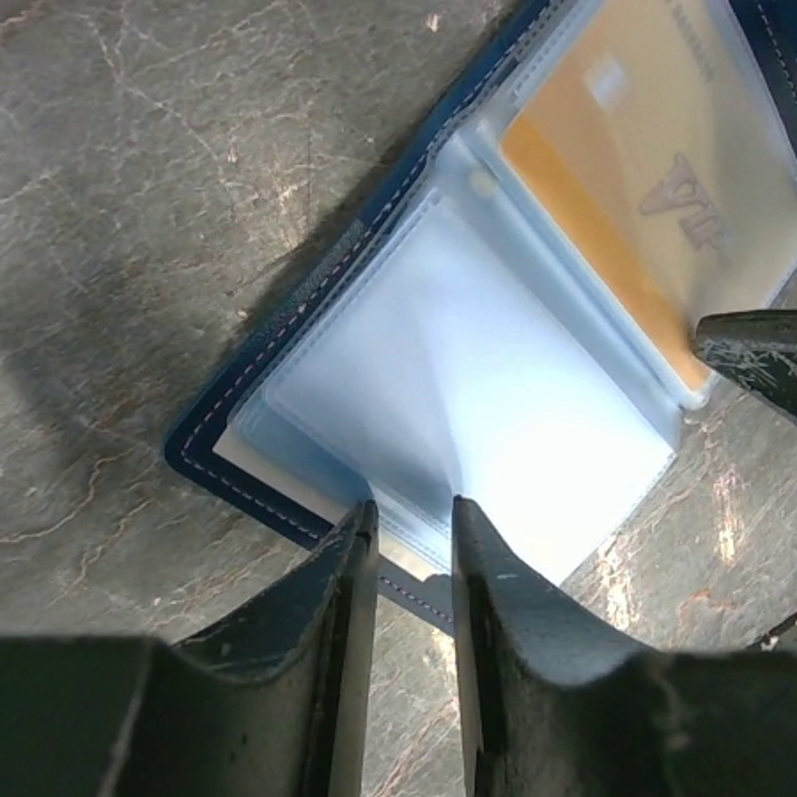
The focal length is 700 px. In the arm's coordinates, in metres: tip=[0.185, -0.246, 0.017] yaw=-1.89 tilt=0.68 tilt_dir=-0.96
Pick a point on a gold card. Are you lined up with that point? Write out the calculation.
Gold card: pixel (649, 142)
Spot straight below the gripper: (406, 513)
Offset right in the image: about 0.054 m
Offset up in the image: about 0.077 m
Image right, in the arm's axes = (cos(yaw), sin(yaw)) = (cos(-1.89), sin(-1.89)) = (-0.314, -0.949)
Image up, in the arm's axes = (-sin(yaw), cos(yaw)) = (0.949, -0.314)
Move = offset right * image right + offset up * image up = 0.054 * (-0.314, -0.949) + 0.077 * (0.949, -0.314) = (0.056, -0.075) m
Target = tip + move = (0.185, -0.246) + (0.056, -0.075) = (0.241, -0.321) m
Length of the move = sqrt(0.056^2 + (-0.075)^2) = 0.094 m
Lined up (within 0.02 m)? 0.094 >= 0.02, so no
